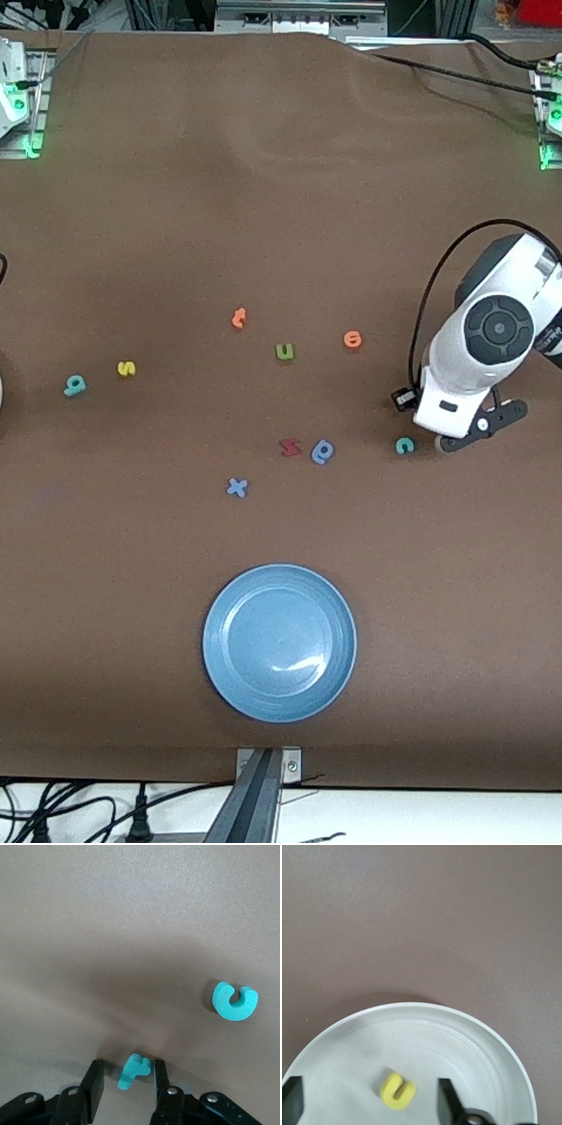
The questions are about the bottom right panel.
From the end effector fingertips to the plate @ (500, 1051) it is 10.3 centimetres.
